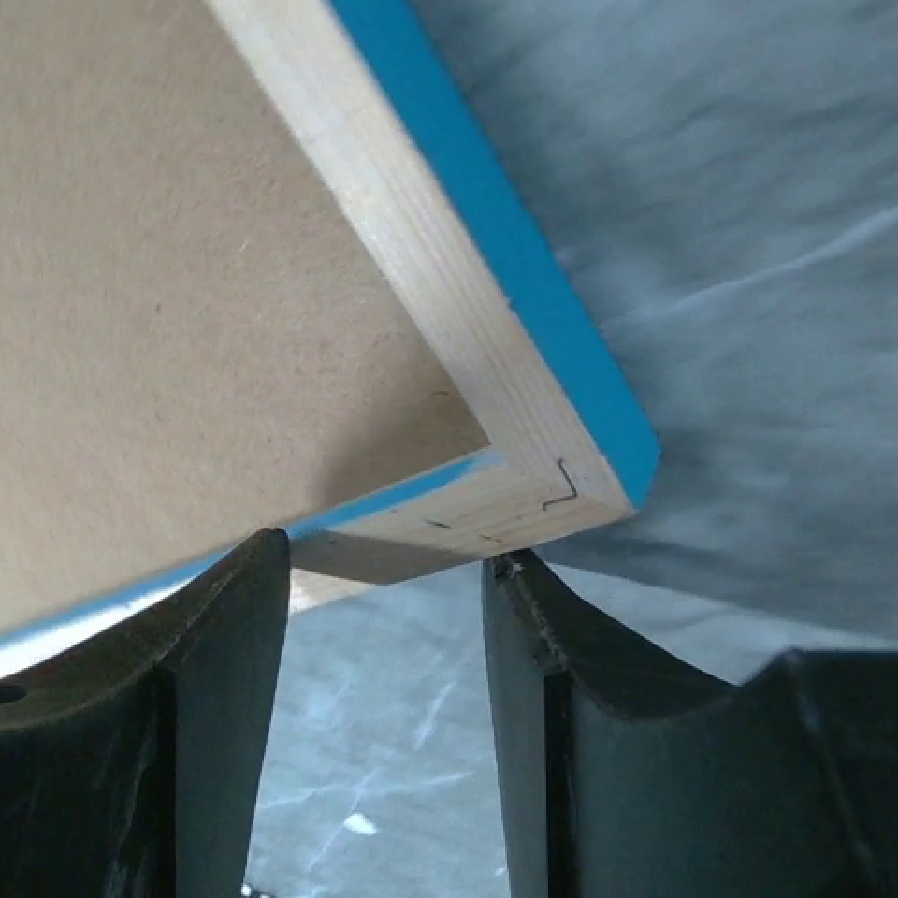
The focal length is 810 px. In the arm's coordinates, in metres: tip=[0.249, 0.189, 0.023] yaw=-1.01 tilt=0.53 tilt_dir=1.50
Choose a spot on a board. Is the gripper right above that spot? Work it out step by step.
Board: pixel (96, 298)
Spot straight below the gripper: (385, 547)
Offset right in the picture ≈ -0.066 m
Offset up in the picture ≈ 0.036 m
Picture right, in the arm's axes = (cos(yaw), sin(yaw)) = (cos(-1.01), sin(-1.01)) = (0.532, -0.847)
Picture up, in the arm's axes = (-sin(yaw), cos(yaw)) = (0.847, 0.532)
Move = offset right × picture right + offset up × picture up = -0.066 × (0.532, -0.847) + 0.036 × (0.847, 0.532) = (-0.005, 0.075) m
Goal = tip + move = (0.249, 0.189) + (-0.005, 0.075) = (0.244, 0.264) m
Distance to move = √((-0.005)² + 0.075²) = 0.075 m
Lined up (within 0.02 m)? 0.075 ≥ 0.02, so no
